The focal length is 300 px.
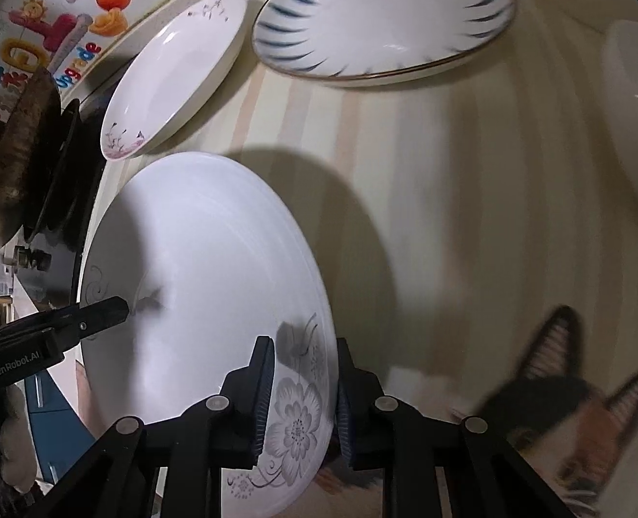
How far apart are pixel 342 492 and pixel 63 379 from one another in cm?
38.9

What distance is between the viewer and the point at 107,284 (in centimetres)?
16.5

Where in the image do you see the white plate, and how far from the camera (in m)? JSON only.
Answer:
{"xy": [204, 279], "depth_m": 0.149}

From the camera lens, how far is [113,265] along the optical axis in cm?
16.4

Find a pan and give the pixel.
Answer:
(28,143)

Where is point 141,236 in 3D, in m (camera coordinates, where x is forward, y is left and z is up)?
(0.160, 0.107, 0.014)

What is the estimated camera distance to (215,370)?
0.142 meters

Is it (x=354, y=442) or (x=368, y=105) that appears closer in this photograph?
(x=354, y=442)

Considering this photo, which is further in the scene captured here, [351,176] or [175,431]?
[351,176]

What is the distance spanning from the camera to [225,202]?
5.25 inches

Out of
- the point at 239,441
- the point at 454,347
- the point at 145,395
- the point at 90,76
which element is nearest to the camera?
the point at 239,441

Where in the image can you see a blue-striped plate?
[379, 11]

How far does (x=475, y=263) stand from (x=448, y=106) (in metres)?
0.082

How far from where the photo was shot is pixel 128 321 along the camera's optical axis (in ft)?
0.556

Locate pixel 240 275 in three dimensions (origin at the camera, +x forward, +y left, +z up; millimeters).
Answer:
(138, 37, -8)

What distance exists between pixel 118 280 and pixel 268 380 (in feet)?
0.463

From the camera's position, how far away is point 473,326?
113 mm

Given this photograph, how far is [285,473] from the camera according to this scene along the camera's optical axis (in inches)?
3.76

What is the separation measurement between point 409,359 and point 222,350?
0.090 metres

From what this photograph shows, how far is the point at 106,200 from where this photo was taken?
261mm
